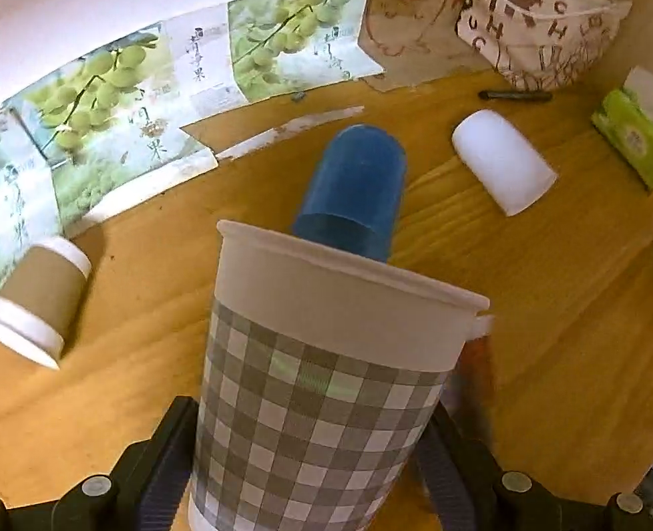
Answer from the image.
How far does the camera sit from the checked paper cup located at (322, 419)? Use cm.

7.3 centimetres

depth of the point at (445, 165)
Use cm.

36.9 centimetres

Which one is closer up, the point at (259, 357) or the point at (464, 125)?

the point at (259, 357)

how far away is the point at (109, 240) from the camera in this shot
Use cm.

30.6 centimetres

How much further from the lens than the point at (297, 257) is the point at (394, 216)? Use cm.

21.7 centimetres

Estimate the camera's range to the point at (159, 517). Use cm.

7.1 centimetres

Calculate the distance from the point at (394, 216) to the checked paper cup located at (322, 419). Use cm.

23.1 centimetres

